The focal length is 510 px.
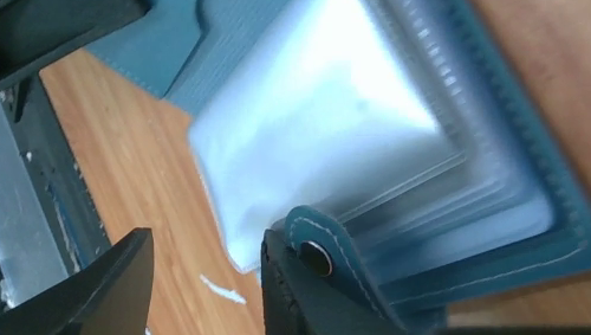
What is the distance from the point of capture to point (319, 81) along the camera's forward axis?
0.124 m

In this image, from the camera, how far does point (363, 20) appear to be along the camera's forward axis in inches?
4.35

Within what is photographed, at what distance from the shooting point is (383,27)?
0.355 ft

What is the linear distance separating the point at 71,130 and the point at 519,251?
0.938ft

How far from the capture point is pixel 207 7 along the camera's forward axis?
0.512 feet

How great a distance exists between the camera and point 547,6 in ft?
0.324

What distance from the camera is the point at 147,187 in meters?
0.248

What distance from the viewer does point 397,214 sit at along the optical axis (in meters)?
0.119

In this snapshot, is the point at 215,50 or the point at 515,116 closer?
the point at 515,116

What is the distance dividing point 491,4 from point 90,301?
9.4cm

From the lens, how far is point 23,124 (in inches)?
15.69

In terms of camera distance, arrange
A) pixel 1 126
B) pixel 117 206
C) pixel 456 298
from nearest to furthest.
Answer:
pixel 456 298, pixel 117 206, pixel 1 126

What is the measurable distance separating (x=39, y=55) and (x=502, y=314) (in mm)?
158

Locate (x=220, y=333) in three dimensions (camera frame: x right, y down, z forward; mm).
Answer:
(-35, 75, 228)

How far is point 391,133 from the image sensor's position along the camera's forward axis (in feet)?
0.370

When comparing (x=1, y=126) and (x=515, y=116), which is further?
(x=1, y=126)

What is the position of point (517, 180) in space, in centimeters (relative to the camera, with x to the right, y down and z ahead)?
(4.0, 0.2, 10.0)

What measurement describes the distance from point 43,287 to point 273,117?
0.470 m

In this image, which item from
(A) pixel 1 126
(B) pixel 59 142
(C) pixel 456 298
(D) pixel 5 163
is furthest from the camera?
(D) pixel 5 163

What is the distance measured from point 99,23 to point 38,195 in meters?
0.313

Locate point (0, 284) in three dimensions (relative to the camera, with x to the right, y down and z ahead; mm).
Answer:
(-448, 179, 716)

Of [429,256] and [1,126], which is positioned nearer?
[429,256]

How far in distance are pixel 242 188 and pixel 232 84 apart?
31 mm
